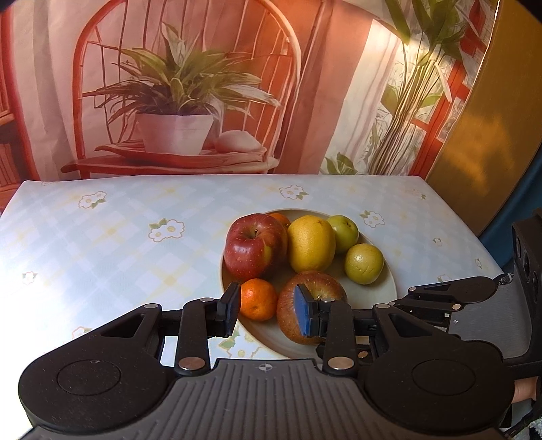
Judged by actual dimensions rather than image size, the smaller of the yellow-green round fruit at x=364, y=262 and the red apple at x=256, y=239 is the yellow-green round fruit.
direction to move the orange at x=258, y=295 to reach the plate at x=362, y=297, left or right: right
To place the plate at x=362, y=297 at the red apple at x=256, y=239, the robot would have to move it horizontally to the left in the image.
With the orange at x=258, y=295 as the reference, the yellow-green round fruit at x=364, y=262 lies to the right in the picture.
